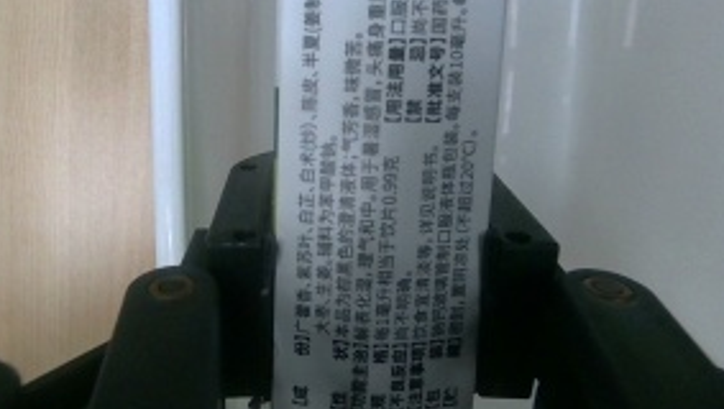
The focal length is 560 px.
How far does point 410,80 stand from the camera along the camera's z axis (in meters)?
0.073

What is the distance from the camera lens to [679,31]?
27.2 centimetres

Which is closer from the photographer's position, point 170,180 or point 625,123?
point 170,180

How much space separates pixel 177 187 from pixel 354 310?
199 mm

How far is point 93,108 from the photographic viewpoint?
9.56 inches

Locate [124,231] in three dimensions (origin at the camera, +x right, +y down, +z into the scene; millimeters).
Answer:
(-115, 13, 258)

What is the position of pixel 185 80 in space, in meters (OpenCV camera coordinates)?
(-0.081, -0.057, 0.246)

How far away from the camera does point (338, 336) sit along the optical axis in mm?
79

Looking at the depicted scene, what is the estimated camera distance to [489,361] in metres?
0.085

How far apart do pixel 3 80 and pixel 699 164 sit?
1.094 feet

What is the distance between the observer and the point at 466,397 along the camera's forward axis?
84mm

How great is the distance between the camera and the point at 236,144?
10.06 inches

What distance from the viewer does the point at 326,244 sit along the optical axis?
7.7 cm

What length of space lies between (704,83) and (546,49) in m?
0.079

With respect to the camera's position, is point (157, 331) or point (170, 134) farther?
point (170, 134)

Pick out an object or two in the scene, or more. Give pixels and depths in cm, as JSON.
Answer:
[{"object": "medicine box", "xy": [387, 123], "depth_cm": 7.4}]

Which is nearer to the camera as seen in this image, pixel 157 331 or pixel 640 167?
pixel 157 331

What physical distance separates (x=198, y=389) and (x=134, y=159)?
8.64 inches
